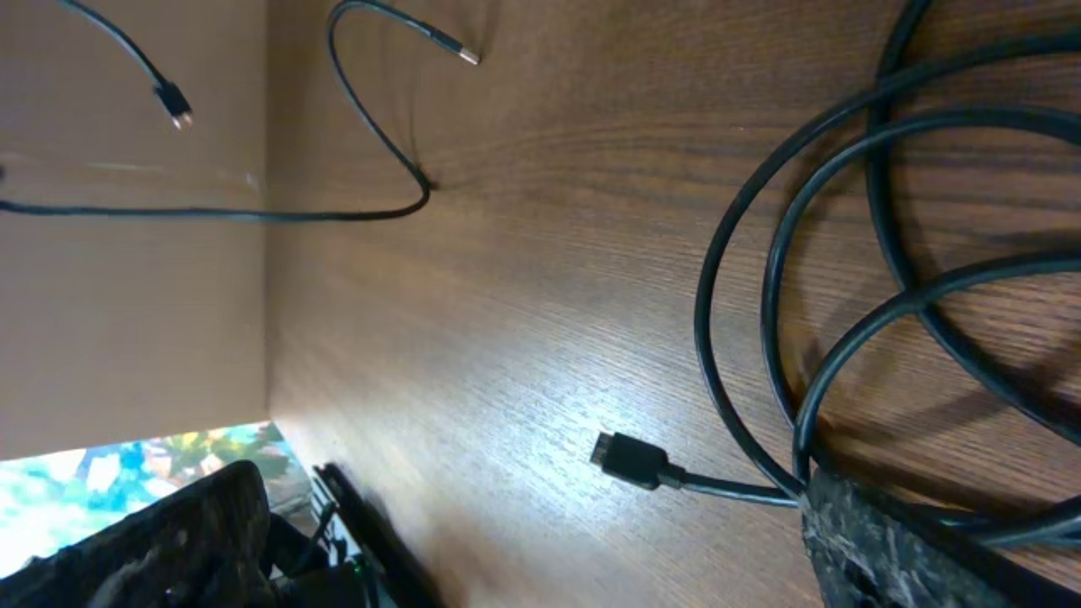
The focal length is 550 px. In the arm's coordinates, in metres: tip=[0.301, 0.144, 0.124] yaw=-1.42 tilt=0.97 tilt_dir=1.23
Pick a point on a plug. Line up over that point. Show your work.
Plug: at (629, 458)
Where the gripper would land: (864, 402)
Offset right in the picture ≈ -0.055 m
Offset up in the picture ≈ -0.022 m
Picture right, in the arm's axes = (cos(yaw), sin(yaw)) = (cos(-1.42), sin(-1.42)) = (0.150, -0.989)
Picture up, in the arm's axes = (-sin(yaw), cos(yaw)) = (0.989, 0.150)
Move = offset right × picture right + offset up × picture up = -0.055 × (0.150, -0.989) + (-0.022) × (0.989, 0.150) = (-0.030, 0.051) m
Goal = tip + move = (0.301, 0.144) + (-0.030, 0.051) = (0.271, 0.195) m
Distance to move = √((-0.030)² + 0.051²) = 0.059 m
Lined up before the move (within 0.02 m)? 0.059 ≥ 0.02, so no
